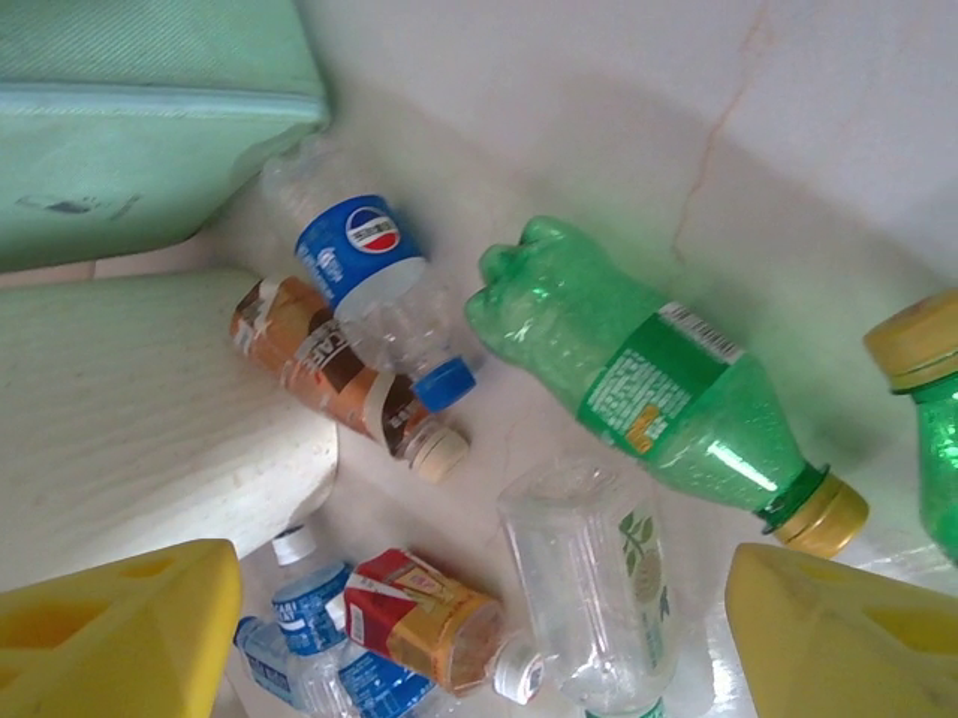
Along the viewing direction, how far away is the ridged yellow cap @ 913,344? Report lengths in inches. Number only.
6.3
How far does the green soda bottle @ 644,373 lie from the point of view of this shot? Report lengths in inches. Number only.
7.8
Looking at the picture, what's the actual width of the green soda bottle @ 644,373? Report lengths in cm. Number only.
5.2
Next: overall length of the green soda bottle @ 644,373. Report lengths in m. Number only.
0.158
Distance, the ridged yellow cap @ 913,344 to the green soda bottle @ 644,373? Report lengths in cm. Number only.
7.5
